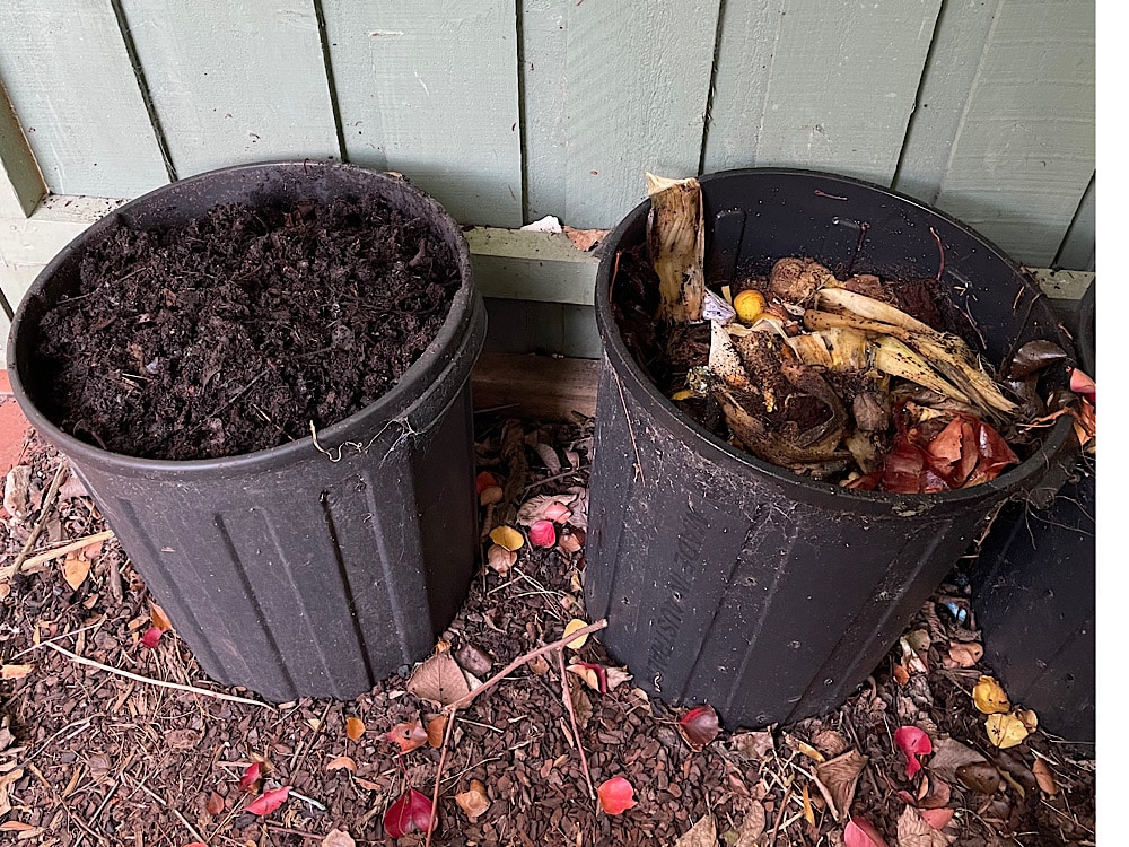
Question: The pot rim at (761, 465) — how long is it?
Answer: 1.3 feet.

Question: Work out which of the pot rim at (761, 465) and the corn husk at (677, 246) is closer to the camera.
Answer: The pot rim.

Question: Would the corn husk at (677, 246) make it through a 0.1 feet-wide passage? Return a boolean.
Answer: False

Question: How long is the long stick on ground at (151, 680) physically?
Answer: 0.8 feet.

